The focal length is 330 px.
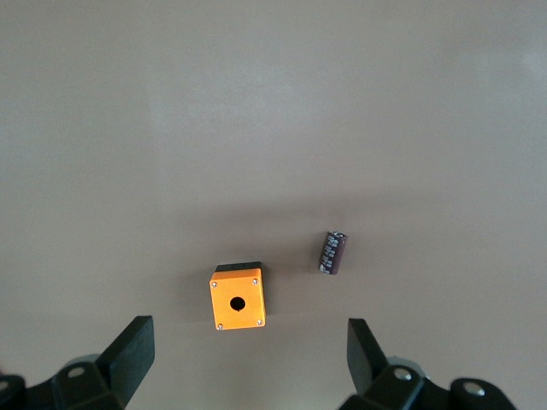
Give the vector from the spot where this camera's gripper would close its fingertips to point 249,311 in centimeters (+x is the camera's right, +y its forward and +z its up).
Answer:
(-2.7, 31.0, -9.1)

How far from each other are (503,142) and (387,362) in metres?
0.507

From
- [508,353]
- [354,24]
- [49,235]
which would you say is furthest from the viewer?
[508,353]

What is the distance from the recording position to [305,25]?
0.461m

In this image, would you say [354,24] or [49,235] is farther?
[49,235]

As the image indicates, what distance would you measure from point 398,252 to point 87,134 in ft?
1.667

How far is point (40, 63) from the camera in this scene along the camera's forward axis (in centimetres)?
46.6

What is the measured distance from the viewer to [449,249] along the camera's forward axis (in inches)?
20.65

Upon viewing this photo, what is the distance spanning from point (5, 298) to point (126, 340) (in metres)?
0.565

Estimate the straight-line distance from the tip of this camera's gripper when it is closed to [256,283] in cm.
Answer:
30.8

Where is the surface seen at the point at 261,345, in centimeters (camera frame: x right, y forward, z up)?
(-2.4, 55.3, -23.4)

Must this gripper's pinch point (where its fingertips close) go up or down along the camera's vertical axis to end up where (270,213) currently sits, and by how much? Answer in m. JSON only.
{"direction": "up", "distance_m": 0.049}

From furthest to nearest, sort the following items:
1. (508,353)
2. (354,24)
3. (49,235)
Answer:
1. (508,353)
2. (49,235)
3. (354,24)

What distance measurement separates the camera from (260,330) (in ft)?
1.798

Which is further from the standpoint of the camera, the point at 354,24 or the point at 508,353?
the point at 508,353

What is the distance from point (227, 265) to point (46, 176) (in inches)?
12.05

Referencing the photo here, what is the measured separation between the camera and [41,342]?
547 millimetres

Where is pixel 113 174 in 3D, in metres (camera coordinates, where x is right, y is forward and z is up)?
(-0.245, 0.497, 0.048)

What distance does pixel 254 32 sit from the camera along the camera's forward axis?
0.462 m

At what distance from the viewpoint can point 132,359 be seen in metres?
0.127

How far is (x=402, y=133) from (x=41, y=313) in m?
0.641

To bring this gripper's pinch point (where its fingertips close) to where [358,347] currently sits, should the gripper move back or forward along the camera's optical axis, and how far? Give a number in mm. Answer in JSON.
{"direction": "back", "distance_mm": 35}

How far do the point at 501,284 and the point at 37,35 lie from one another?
2.617ft

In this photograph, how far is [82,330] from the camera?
545 millimetres

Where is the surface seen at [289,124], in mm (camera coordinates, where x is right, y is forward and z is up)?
(20, 486, 121)

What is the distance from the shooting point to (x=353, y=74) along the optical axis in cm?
47.3

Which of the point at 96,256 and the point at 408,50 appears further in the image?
the point at 96,256
